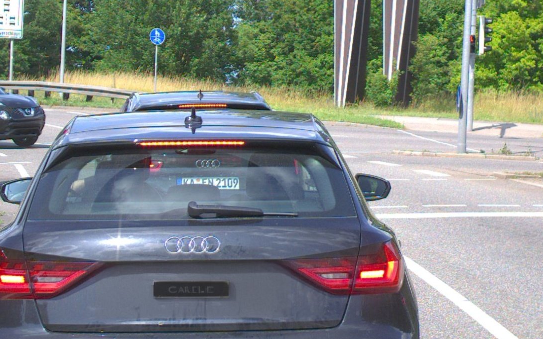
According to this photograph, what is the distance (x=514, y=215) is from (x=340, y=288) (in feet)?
44.1

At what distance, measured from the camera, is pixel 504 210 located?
20148 millimetres

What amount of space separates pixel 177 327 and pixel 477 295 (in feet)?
21.5

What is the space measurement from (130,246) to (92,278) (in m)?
0.24

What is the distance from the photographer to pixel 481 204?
2099 centimetres

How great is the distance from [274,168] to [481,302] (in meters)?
5.52

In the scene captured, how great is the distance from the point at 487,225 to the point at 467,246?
2.36 m

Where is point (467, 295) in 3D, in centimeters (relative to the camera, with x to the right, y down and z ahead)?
(140, 90, 1227)

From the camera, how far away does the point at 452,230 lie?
17.5 m

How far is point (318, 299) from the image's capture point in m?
6.15

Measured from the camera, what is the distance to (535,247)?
1587cm

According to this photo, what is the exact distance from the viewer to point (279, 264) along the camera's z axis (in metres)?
6.17

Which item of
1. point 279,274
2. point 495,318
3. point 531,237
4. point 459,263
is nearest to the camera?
point 279,274

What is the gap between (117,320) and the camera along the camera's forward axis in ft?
20.0

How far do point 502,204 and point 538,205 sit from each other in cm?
44

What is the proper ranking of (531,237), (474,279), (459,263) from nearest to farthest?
(474,279)
(459,263)
(531,237)

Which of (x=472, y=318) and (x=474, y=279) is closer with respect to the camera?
(x=472, y=318)

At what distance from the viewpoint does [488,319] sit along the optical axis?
11.1 meters

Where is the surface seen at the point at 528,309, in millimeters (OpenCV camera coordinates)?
(1747, 946, 11652)

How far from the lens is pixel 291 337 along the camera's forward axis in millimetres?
6175

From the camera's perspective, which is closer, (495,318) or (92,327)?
(92,327)

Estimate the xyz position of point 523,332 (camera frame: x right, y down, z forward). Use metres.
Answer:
(1.57, 1.01, 10.70)

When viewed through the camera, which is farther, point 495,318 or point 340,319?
point 495,318
